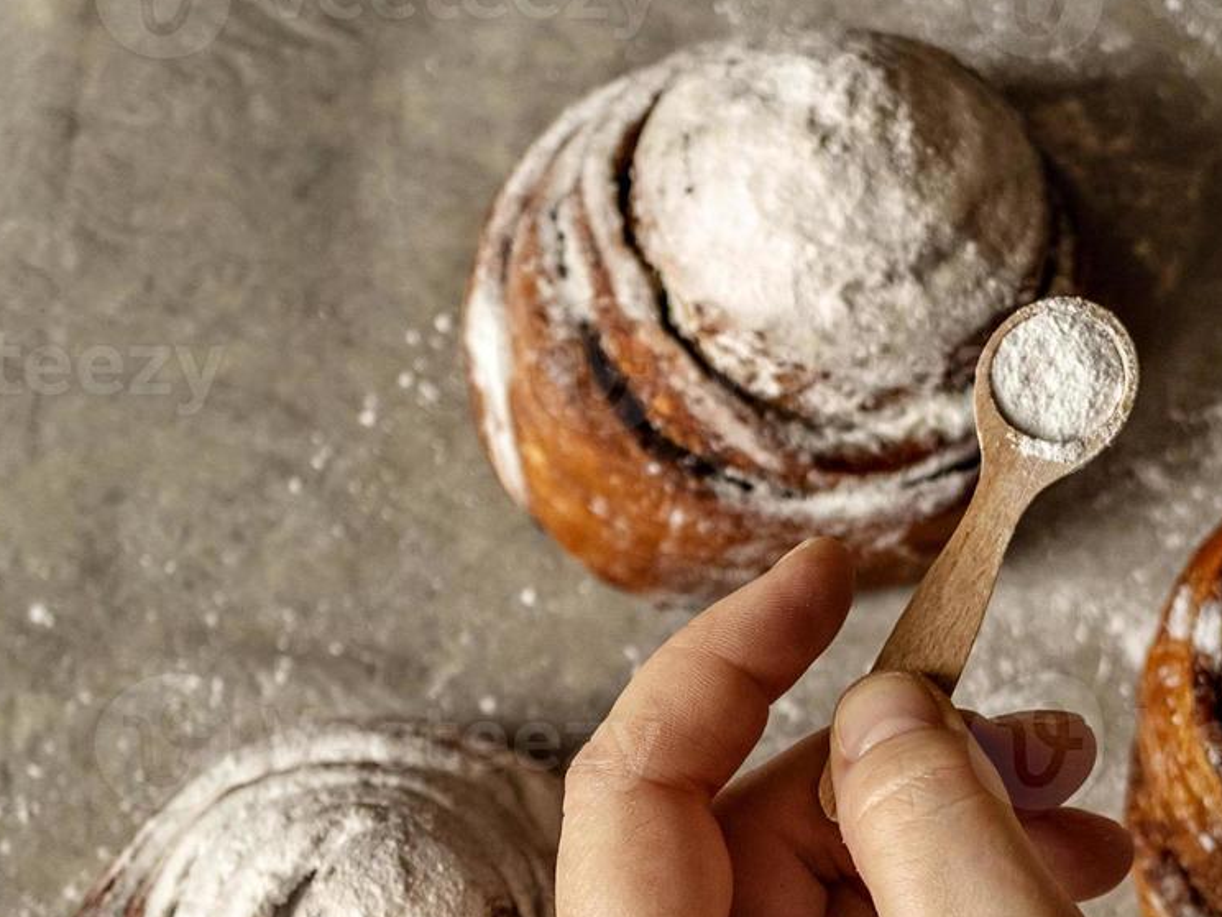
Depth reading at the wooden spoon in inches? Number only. 13.5
